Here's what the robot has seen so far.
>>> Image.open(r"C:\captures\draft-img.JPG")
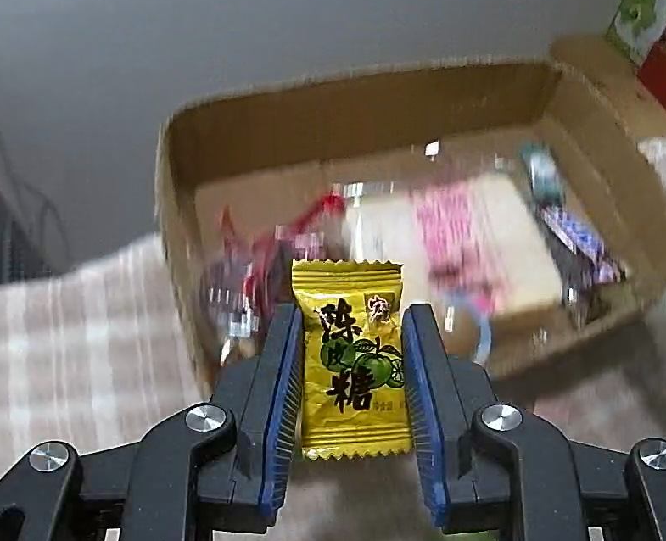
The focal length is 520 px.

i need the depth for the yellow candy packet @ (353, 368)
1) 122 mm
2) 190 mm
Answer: 1
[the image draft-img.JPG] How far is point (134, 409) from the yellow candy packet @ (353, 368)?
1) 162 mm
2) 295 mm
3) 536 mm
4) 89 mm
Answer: 1
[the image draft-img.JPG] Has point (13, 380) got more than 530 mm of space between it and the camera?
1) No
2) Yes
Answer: 1
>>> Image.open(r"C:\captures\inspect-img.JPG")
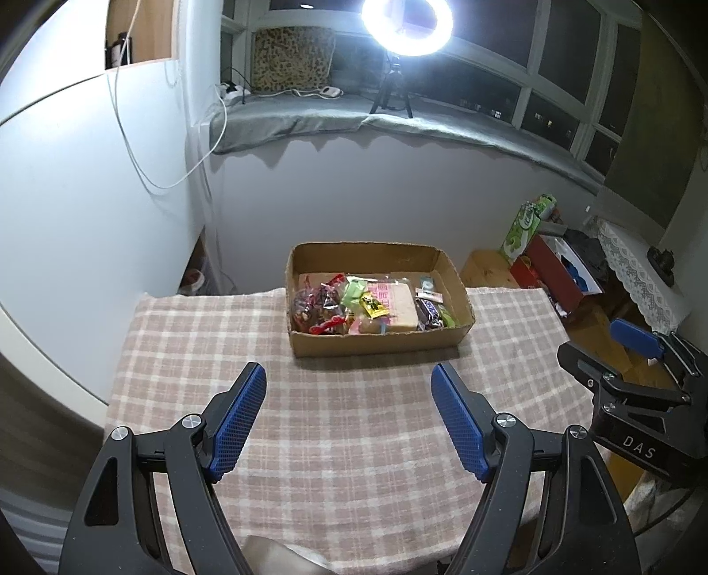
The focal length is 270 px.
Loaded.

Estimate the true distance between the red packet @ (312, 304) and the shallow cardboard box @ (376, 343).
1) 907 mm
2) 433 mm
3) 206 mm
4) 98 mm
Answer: 4
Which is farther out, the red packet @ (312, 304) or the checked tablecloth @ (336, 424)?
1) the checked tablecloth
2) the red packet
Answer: 2
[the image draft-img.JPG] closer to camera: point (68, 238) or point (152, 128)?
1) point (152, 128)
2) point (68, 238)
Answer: 1
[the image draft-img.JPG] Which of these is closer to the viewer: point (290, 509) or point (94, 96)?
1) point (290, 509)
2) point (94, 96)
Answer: 1
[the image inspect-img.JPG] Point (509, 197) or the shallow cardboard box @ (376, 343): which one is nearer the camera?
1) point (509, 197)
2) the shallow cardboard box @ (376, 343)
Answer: 2
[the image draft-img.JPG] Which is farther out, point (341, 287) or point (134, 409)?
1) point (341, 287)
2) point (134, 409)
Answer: 2
